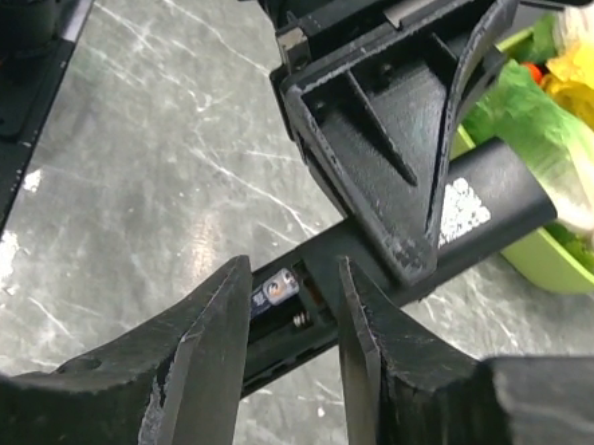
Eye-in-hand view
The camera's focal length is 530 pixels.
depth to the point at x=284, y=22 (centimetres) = 24
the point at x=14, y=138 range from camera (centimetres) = 41
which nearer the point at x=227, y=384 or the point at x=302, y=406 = point at x=227, y=384
